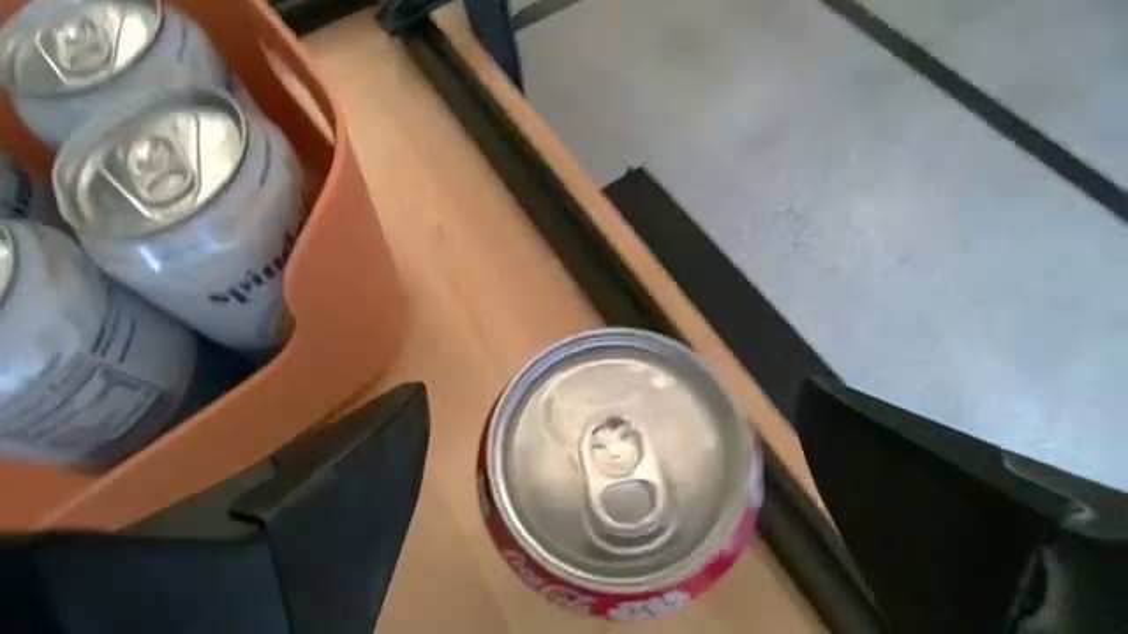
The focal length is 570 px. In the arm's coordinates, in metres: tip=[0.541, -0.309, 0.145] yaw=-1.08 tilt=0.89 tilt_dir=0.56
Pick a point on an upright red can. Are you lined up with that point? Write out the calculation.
Upright red can: pixel (621, 476)
Going straight down, the gripper lands at: (619, 437)
Offset right in the image ≈ 0.000 m
Offset up in the image ≈ -0.008 m
Image right, in the arm's axes = (cos(yaw), sin(yaw)) = (cos(-1.08), sin(-1.08)) = (0.471, -0.882)
Image up, in the arm's axes = (-sin(yaw), cos(yaw)) = (0.882, 0.471)
Move = offset right × image right + offset up × image up = 0.000 × (0.471, -0.882) + (-0.008) × (0.882, 0.471) = (-0.007, -0.004) m
New position = tip + move = (0.541, -0.309) + (-0.007, -0.004) = (0.534, -0.313) m
Distance to move = √((-0.007)² + (-0.004)²) = 0.008 m
Lined up (within 0.02 m)? 0.008 < 0.02, so yes
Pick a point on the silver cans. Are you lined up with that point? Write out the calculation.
Silver cans: pixel (168, 196)
Going straight down, the gripper lands at: (619, 437)
Offset right in the image ≈ -0.122 m
Offset up in the image ≈ 0.070 m
Image right, in the arm's axes = (cos(yaw), sin(yaw)) = (cos(-1.08), sin(-1.08)) = (0.471, -0.882)
Image up, in the arm's axes = (-sin(yaw), cos(yaw)) = (0.882, 0.471)
Move = offset right × image right + offset up × image up = -0.122 × (0.471, -0.882) + 0.070 × (0.882, 0.471) = (0.004, 0.141) m
New position = tip + move = (0.541, -0.309) + (0.004, 0.141) = (0.545, -0.168) m
Distance to move = √(0.004² + 0.141²) = 0.141 m
Lined up (within 0.02 m)? 0.141 ≥ 0.02, so no
